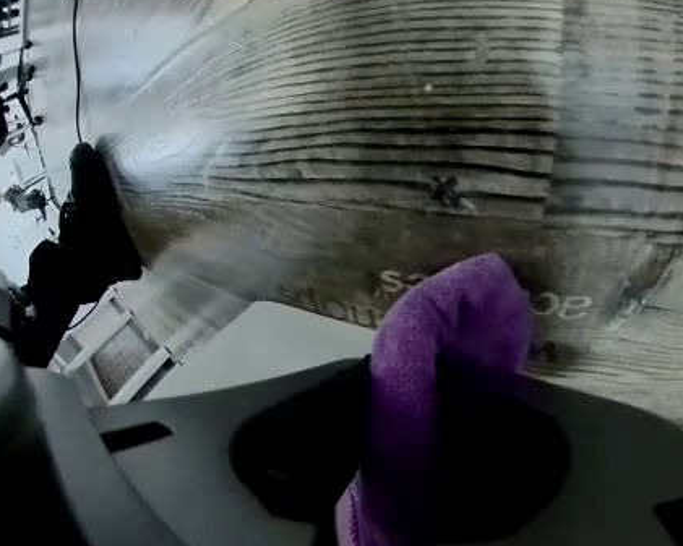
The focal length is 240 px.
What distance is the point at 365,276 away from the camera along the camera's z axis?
0.125 metres

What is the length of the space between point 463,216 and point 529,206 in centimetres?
2.4

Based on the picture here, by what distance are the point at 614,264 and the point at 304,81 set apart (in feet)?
0.450

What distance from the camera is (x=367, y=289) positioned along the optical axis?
130 millimetres

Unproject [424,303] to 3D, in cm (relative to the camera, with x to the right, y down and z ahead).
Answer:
(3.3, 1.3, 9.5)

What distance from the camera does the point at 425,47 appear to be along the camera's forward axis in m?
0.051

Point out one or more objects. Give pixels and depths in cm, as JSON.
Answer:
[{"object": "purple cloth", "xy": [440, 358], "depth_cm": 8.9}]

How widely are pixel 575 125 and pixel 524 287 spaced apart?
0.228 ft

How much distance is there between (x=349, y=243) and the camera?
116 millimetres

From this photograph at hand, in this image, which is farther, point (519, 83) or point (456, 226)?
point (456, 226)

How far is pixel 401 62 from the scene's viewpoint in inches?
2.27

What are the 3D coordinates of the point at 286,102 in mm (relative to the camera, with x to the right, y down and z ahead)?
(-26, -68, 88)

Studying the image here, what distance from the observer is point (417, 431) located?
77 mm

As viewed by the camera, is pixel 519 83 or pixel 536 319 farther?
pixel 536 319

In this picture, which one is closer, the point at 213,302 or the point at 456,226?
the point at 456,226

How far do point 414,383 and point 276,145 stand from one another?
113mm

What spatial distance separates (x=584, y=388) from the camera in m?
0.096

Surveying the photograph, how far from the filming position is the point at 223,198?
0.151 m
